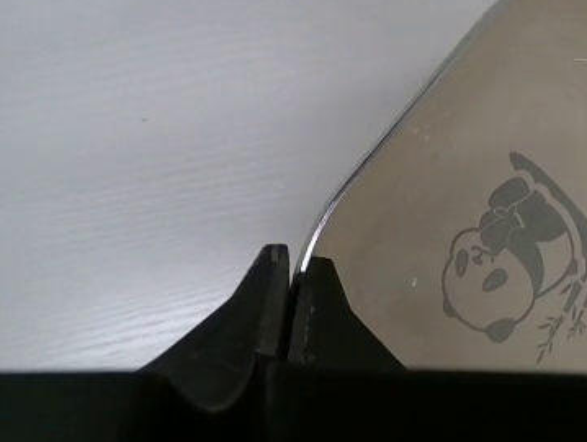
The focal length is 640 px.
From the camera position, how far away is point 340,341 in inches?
3.63

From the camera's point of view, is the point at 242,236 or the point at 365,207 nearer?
the point at 365,207

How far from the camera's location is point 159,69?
0.295 m

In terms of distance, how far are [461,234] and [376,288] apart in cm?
2.9

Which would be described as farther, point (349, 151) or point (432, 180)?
point (349, 151)

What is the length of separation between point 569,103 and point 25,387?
17.7 cm

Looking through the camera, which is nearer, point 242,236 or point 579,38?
point 579,38

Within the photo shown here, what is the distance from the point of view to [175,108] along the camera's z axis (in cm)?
29.4

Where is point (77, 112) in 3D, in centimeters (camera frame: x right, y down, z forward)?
(-9.9, -5.0, 29.7)

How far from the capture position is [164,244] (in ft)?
0.963

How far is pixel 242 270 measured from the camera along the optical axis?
0.955 ft

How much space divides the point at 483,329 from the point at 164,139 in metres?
0.174

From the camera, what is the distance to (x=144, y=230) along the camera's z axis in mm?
294

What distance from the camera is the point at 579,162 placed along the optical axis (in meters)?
0.182

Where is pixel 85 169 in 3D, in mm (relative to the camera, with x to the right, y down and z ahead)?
(-94, -24, 296)

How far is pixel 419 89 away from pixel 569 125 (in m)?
0.114

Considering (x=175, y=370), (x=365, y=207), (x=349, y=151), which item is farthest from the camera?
(x=349, y=151)

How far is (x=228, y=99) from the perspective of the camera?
0.960ft

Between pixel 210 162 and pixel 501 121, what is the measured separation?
0.151 meters

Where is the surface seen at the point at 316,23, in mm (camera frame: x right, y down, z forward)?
(11, -90, 291)

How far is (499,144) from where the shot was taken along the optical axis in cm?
17.6

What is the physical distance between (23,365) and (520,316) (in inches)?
8.72

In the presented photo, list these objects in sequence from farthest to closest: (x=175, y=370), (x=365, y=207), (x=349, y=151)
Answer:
(x=349, y=151) > (x=365, y=207) > (x=175, y=370)
